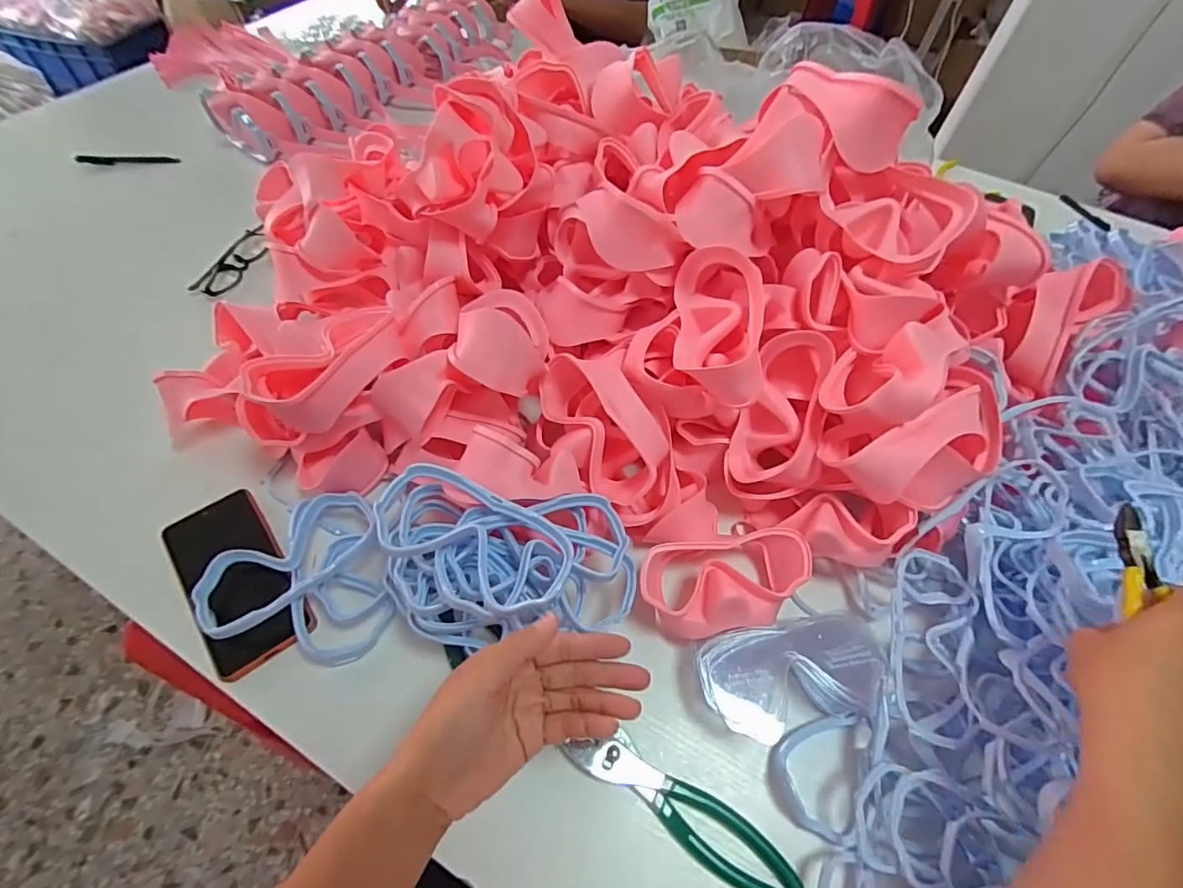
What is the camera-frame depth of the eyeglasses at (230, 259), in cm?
68.9
